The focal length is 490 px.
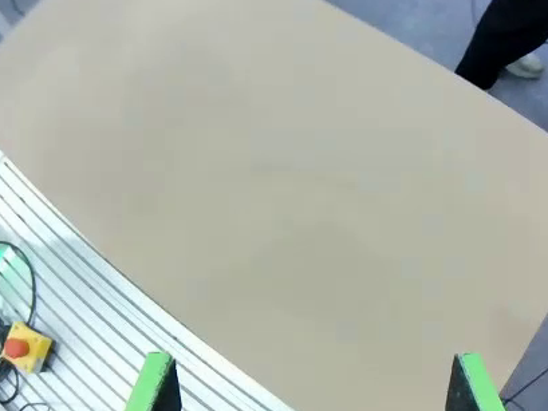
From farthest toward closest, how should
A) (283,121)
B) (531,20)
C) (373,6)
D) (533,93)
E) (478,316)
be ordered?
(373,6), (533,93), (531,20), (283,121), (478,316)

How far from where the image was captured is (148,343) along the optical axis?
834 mm

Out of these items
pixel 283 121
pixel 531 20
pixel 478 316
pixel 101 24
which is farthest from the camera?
pixel 531 20

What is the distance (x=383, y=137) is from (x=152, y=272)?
42.1cm

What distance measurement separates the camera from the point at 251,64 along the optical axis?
0.83 metres

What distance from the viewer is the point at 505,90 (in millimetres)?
1746

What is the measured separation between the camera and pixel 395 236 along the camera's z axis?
70.2 centimetres

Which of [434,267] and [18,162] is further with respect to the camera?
[18,162]

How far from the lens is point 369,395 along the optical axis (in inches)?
24.89

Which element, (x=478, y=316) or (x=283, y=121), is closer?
(x=478, y=316)

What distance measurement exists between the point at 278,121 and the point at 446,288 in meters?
0.38

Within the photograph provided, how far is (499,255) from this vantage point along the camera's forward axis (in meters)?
0.67

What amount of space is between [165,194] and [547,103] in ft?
5.31

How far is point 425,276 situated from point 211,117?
1.416 ft

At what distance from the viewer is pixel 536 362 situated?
1.40 metres

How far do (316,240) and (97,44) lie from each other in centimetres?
59.3

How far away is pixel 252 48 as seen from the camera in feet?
2.77

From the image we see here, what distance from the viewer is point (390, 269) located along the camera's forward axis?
0.69 m

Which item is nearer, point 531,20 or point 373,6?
point 531,20

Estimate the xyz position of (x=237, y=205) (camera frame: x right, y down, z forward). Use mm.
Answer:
(-56, 0, 749)

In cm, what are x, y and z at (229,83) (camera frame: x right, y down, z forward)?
(-7.9, -21.1, 82.5)

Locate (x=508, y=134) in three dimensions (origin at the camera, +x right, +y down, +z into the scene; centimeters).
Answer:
(38.6, -12.1, 73.5)

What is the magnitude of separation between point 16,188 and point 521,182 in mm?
1004
